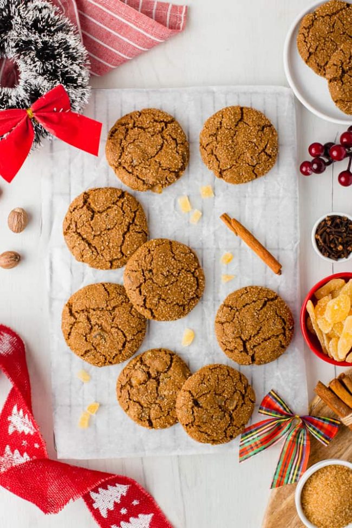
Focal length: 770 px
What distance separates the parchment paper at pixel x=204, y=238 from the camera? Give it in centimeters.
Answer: Its depth is about 72.1 cm.
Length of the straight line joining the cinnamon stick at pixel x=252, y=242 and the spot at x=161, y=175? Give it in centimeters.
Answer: Straight line: 10.4 cm.
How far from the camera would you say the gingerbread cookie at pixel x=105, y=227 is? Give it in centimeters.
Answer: It's 70.3 cm away.
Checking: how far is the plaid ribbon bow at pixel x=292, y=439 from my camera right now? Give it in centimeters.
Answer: Its depth is about 70.8 cm.
